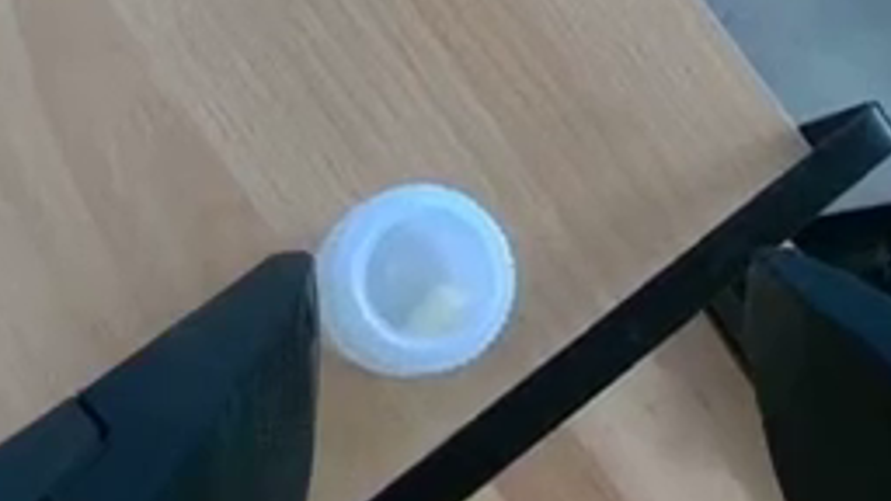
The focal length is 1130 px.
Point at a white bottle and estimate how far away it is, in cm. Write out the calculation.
Pixel: (419, 280)
Endpoints: (415, 186), (415, 377)
Apparent span = 377 - 186 = 191 px
Actual span ≈ 3.2 cm
Depth = focal length × actual span / apparent span = 1130 × 3.2 / 191 = 18.9 cm
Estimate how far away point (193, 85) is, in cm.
24.9
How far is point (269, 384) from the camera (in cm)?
8.3
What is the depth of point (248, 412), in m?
0.078
